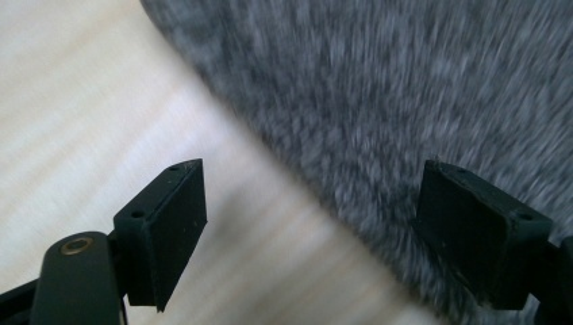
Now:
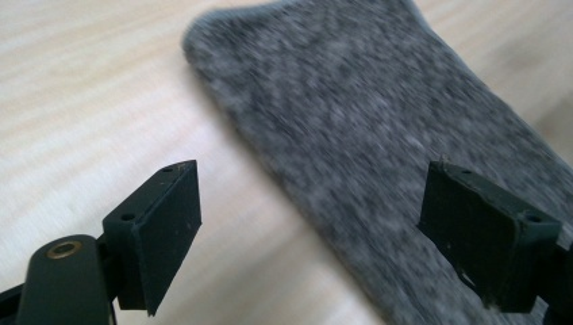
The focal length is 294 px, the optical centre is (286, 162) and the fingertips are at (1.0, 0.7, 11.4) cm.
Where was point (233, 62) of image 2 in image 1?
[196, 9]
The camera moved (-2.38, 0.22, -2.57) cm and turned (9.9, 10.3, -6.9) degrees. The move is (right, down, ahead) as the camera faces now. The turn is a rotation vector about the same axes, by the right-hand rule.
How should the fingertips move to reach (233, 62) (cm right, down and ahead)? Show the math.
Same point in image 1: (196, 9)
Lens distortion: small
Corrected for the turn = (196, 9) rotated by (-9.9, -10.3, 6.9) degrees = (160, 49)
Parallax in x = 160 - 233 = -73 px
Pixels from centre = 160 - 286 = -126 px
Depth = (focal length × move right - pixels from centre × move ahead) / parallax = (294 × (-2.38) - (-126) × (-2.57)) / (-73) = (-699.72 - 323.82) / (-73) = -1023.54 / (-73) = 14.0 cm
Right of the camera = (x - centre x) × depth / focal length = (233 - 286) × 14.0 / 294 = -2.5 cm
Down from the camera = (y - centre y) × depth / focal length = (62 - 162) × 14.0 / 294 = -4.8 cm
From the fingertips = (right, down, depth) - fingertips = (-2.5, -4.8, 14.0) - (1.0, 0.7, 11.4) = (-3.5, -5.5, 2.6) cm
Would the fingertips close on that exact spot? no
